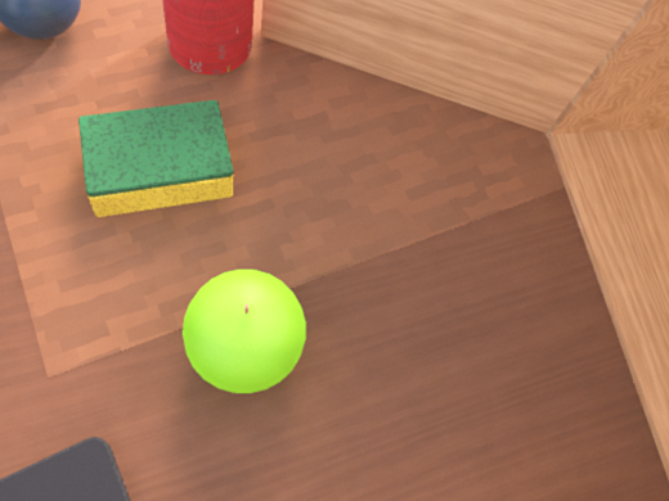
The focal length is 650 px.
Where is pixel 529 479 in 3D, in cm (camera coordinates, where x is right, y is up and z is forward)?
(12.1, -14.3, 41.2)

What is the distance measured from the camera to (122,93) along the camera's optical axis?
486mm

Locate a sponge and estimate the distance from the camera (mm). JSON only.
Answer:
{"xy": [155, 157], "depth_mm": 427}

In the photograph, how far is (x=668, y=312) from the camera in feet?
1.541

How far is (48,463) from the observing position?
1.201 ft

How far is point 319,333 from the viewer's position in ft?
1.414

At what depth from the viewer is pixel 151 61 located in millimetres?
503

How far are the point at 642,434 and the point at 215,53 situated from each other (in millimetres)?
398

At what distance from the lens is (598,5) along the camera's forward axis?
412 millimetres

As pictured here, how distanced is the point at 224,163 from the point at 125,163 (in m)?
0.065

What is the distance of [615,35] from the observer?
0.427m

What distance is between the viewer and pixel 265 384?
371mm

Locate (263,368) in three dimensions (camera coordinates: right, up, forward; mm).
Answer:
(-40, -65, 360)
